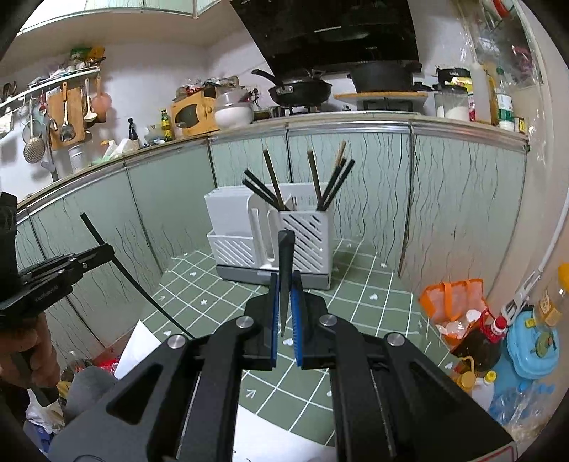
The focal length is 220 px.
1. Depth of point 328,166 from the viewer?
74.6 cm.
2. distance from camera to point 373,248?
50.7 cm.
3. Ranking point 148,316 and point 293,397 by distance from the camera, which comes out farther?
Point 148,316.
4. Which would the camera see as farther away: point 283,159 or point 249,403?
Point 283,159.
